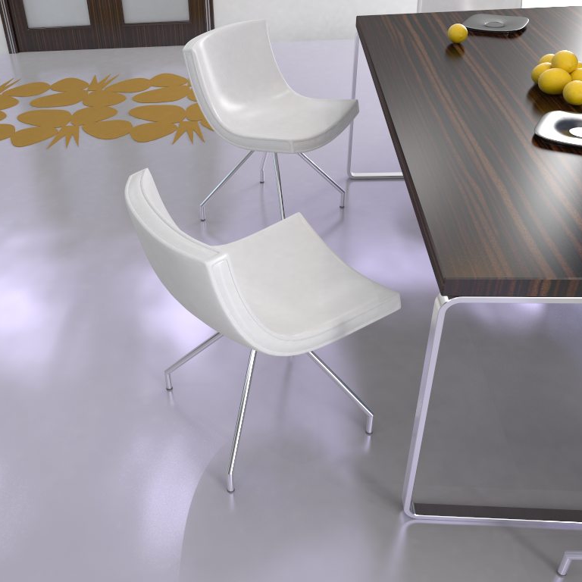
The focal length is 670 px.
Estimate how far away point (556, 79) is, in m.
2.024
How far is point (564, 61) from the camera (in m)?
2.043
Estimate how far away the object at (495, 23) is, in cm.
270.7
